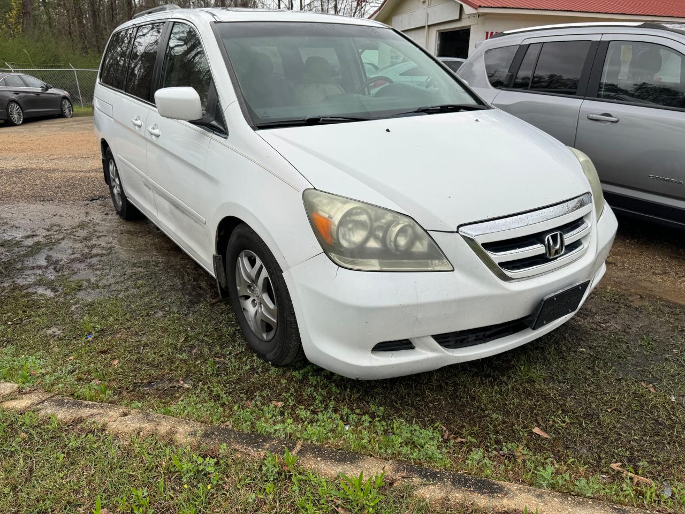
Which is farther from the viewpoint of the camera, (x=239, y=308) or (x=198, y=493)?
(x=239, y=308)

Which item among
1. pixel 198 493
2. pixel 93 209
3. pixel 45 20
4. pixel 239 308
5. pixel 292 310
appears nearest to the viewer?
pixel 198 493

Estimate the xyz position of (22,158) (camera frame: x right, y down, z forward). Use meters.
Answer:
(-5.40, -1.66, 8.90)

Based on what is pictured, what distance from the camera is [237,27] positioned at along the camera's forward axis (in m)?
3.16

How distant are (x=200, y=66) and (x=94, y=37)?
2995cm

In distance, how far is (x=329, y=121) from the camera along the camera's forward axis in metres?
2.77

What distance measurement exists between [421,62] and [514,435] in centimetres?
255

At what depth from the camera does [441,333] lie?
2.20 metres

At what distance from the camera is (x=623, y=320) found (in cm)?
331

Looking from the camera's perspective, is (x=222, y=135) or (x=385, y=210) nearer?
(x=385, y=210)

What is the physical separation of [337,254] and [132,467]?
112 cm

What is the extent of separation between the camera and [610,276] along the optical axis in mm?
3998

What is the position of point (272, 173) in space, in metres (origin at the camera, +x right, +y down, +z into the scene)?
(-0.32, -0.38, 2.38)

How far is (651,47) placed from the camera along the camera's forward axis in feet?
13.7

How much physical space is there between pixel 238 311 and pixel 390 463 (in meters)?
1.29

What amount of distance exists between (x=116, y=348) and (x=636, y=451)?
261cm

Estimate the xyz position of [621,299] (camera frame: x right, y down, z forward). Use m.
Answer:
(1.90, 0.29, 3.60)

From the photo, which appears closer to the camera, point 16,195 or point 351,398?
point 351,398

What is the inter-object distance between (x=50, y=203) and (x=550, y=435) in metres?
5.67

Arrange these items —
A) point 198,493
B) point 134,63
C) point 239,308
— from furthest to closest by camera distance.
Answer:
point 134,63 → point 239,308 → point 198,493

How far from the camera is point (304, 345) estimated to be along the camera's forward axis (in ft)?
7.64

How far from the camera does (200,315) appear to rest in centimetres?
334

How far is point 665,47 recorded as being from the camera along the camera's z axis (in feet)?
13.4
